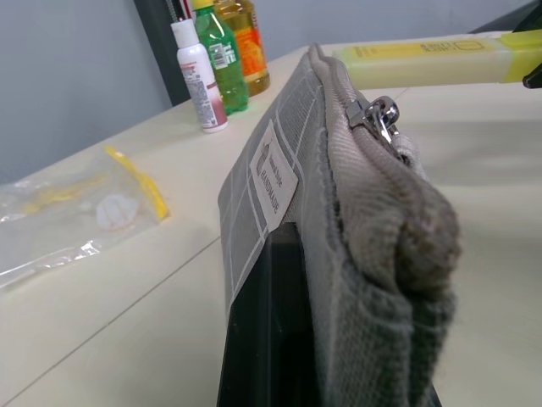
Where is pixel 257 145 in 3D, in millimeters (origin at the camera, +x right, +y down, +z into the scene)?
(-6, -28, 159)

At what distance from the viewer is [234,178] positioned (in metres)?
0.185

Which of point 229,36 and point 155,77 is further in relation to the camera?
point 155,77

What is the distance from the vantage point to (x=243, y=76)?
0.499 meters

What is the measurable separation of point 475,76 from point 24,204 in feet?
1.421

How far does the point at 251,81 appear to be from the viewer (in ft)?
1.791

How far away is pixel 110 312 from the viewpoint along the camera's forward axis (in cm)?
21.5

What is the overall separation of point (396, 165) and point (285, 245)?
29mm

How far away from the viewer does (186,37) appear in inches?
16.01

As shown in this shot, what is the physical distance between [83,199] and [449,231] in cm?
36.8

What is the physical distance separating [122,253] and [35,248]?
0.089m

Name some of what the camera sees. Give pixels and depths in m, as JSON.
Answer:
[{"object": "dark upright strip", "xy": [157, 42], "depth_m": 0.852}]

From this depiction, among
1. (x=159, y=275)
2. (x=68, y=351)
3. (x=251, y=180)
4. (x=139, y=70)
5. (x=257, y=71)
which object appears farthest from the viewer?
(x=139, y=70)

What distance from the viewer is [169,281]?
0.227 m

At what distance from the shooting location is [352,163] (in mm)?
73

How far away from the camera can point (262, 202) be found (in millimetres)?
135

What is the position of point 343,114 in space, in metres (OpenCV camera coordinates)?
(0.020, -0.025, 0.093)

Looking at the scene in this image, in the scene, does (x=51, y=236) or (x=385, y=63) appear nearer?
(x=385, y=63)
